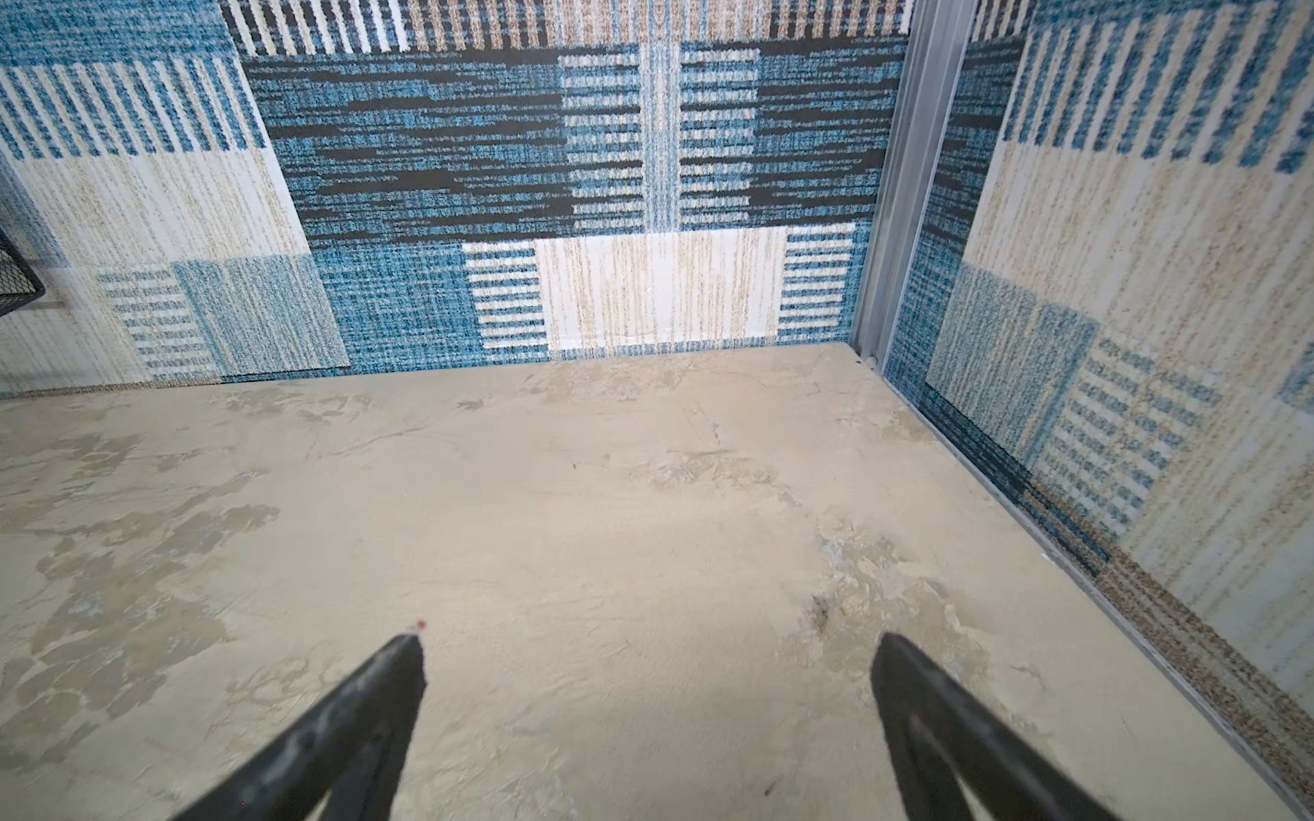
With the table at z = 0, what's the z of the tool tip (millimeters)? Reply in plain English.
The tool tip's height over the table is 121 millimeters.

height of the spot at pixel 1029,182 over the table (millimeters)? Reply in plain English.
The spot at pixel 1029,182 is 157 millimeters above the table.

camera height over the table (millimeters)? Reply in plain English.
The camera is 214 millimeters above the table.

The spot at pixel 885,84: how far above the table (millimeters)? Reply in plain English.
Measured up from the table, the spot at pixel 885,84 is at 214 millimeters.

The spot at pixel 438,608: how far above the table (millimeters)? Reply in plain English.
The spot at pixel 438,608 is 0 millimeters above the table.

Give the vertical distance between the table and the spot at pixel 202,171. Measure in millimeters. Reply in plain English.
Measured up from the table, the spot at pixel 202,171 is at 169 millimeters.

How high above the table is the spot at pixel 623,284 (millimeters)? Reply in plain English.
Relative to the table, the height of the spot at pixel 623,284 is 56 millimeters.

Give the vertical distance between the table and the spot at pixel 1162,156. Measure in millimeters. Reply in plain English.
The spot at pixel 1162,156 is 180 millimeters above the table.

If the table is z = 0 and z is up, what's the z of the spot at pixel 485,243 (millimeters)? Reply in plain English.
Relative to the table, the height of the spot at pixel 485,243 is 101 millimeters.

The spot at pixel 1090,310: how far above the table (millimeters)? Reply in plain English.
Relative to the table, the height of the spot at pixel 1090,310 is 99 millimeters.

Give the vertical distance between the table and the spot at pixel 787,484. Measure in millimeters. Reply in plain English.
Measured up from the table, the spot at pixel 787,484 is at 0 millimeters.

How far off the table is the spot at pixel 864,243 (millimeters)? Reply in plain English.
Measured up from the table, the spot at pixel 864,243 is at 84 millimeters.

